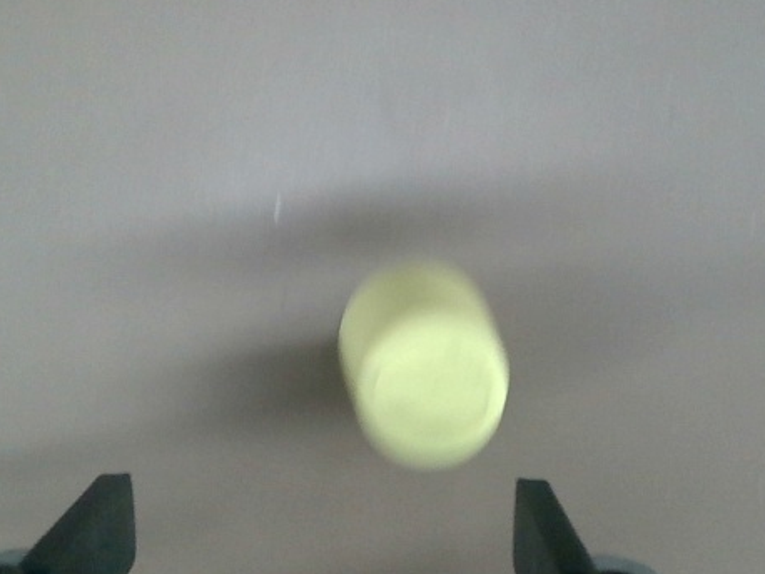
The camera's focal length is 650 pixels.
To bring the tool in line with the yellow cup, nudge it right.
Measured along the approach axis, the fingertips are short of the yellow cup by 7.7 cm.
